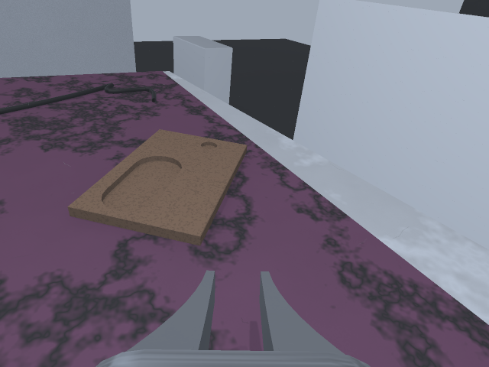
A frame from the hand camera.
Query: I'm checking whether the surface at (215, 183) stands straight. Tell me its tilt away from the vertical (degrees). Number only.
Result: 90
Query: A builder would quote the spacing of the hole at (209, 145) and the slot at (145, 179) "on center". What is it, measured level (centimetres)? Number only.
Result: 8.0
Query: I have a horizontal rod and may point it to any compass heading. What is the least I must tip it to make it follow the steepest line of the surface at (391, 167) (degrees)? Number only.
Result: 90
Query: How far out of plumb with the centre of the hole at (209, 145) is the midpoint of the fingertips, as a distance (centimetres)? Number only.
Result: 18.5
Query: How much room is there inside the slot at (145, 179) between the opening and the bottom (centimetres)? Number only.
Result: 0.5
